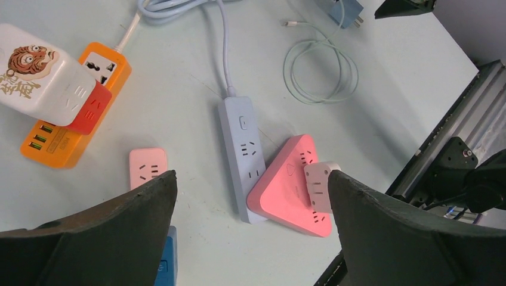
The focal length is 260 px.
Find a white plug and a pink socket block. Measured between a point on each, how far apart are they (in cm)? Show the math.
White plug: pixel (317, 170), depth ≈ 33.5 cm
Pink socket block: pixel (148, 159), depth ≈ 32.3 cm
Gap in the image plane ≈ 21.6 cm
Depth gap = 33.5 - 32.3 = 1.2 cm
Total distance = sqrt(gap in the image plane^2 + depth gap^2) = sqrt(21.6^2 + 1.2^2) = 21.6 cm
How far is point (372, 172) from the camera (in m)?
0.43
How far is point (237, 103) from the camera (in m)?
0.36
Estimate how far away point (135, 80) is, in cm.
35.5
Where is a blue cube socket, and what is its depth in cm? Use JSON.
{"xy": [167, 267], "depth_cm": 26.0}
